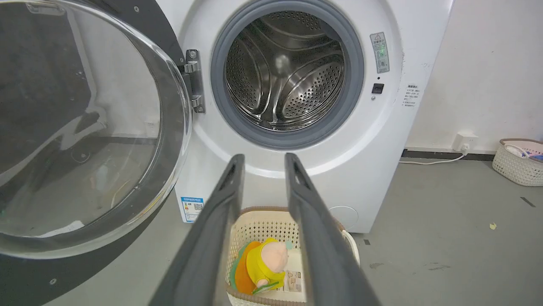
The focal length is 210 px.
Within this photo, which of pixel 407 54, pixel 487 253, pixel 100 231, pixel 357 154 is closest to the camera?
pixel 100 231

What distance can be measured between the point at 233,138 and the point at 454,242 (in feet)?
2.626

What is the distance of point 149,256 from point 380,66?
79.4 centimetres

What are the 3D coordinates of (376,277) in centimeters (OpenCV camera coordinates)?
(30.3, 36.1, 56.2)

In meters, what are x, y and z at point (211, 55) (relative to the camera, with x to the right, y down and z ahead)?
(-0.123, -0.202, 0.444)

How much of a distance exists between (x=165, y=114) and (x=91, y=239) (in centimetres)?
20.3

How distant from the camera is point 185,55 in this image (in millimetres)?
445

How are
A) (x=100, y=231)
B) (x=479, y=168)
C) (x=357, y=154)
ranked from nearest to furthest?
(x=100, y=231)
(x=357, y=154)
(x=479, y=168)

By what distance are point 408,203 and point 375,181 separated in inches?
16.04

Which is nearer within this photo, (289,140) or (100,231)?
(100,231)

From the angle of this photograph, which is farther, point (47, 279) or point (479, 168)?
point (479, 168)

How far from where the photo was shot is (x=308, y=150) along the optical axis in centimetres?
53.7

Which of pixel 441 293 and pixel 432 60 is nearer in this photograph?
pixel 432 60

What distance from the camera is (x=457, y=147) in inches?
40.80

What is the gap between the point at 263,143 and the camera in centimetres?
54.0

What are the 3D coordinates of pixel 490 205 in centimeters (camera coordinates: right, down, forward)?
(91.9, 23.3, 79.7)

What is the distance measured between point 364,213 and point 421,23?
0.495 meters

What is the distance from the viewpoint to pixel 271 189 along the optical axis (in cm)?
58.2

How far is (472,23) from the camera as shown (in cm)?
79.1

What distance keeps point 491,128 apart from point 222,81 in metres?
1.367

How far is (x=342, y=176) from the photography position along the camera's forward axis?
547 millimetres

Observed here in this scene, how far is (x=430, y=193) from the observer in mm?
866

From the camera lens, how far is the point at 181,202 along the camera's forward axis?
0.632 m
